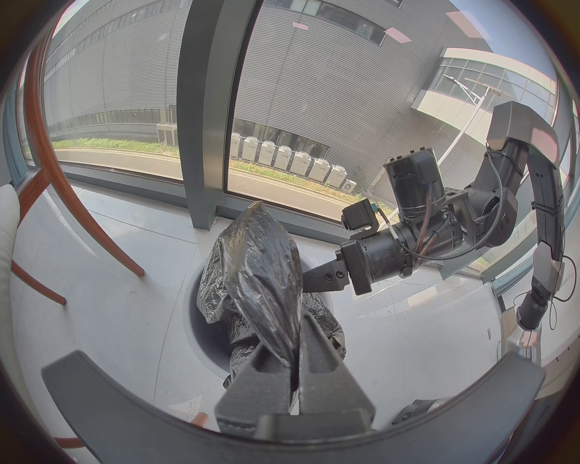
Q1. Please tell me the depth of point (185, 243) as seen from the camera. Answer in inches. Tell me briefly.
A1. Along the camera's viewing axis, point (185, 243) is 17.8 inches out.

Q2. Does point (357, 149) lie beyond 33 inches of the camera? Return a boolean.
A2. false

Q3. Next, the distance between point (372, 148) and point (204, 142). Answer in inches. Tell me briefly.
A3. The segment joining point (372, 148) and point (204, 142) has a length of 18.8 inches.

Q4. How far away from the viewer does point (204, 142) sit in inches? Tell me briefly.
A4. Point (204, 142) lies at roughly 11.4 inches from the camera.

